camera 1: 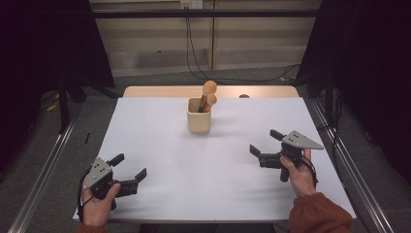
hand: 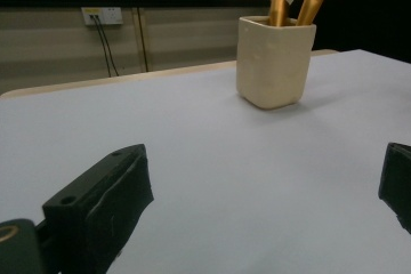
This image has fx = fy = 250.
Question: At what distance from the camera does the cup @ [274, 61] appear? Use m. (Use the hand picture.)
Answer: 0.298

